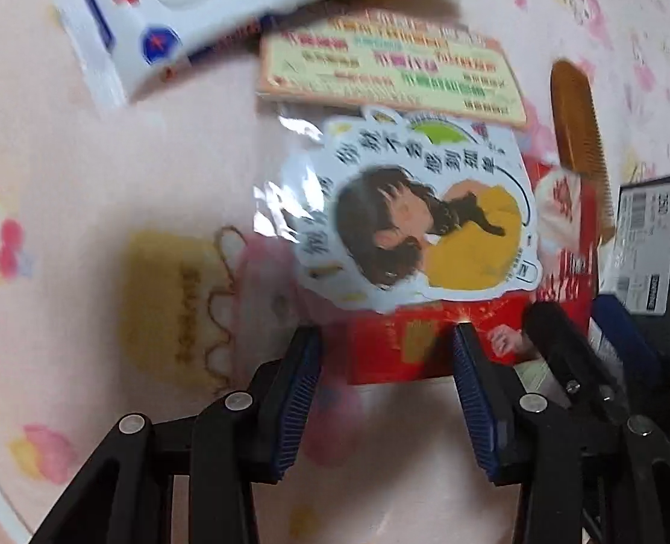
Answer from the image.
(1) From where the camera sits, does pixel (143, 395) lie nearer than pixel (638, 344)? Format: JSON
Solution: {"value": true}
(2) Could you tell me how far apart pixel (282, 275) and pixel (390, 201) really are (centimetres)? Format: JSON
Solution: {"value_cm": 4.1}
(3) I want to know how far pixel (143, 395) is from pixel (638, 344). Give it in centimetres. Format: JSON
Solution: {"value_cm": 20.7}
(4) Please tell me the depth of pixel (282, 275) as seen from the camera. Give it in centimetres. Format: JSON
Solution: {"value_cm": 11.2}
(5) Which is nearer in depth, pixel (502, 357) or pixel (591, 404)? Format: JSON
Solution: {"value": "pixel (591, 404)"}
(6) Next, the distance between pixel (502, 357) and pixel (88, 244). Give it in centimetres. Format: JSON
Solution: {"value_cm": 14.6}
(7) depth check: pixel (390, 201) beyond pixel (88, 244)? Format: JSON
Solution: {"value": true}
